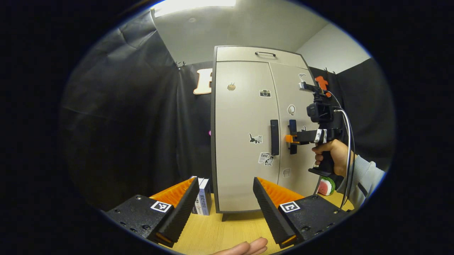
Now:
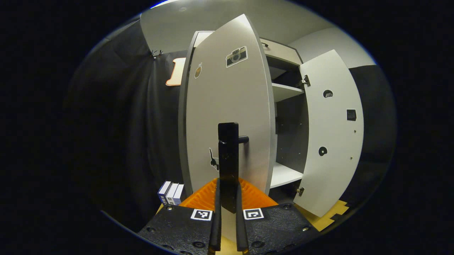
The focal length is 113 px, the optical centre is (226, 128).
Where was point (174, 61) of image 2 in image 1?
[198, 72]
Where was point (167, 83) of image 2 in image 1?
[194, 91]
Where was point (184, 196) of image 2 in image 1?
[210, 188]
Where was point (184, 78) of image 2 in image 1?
[214, 89]
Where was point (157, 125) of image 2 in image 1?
[186, 128]
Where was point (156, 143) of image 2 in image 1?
[185, 144]
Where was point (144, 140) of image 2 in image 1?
[174, 140]
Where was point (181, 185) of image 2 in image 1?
[206, 180]
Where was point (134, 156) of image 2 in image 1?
[164, 154]
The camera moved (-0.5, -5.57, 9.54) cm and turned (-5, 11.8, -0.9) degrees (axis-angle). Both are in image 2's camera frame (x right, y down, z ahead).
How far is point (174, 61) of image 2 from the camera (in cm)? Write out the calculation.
In image 1: (198, 72)
Lens distortion: too large to triangulate
Depth by eye ~ 70.2 cm
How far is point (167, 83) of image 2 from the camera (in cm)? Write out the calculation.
In image 1: (194, 91)
Lens distortion: too large to triangulate
Depth by eye ~ 70.3 cm
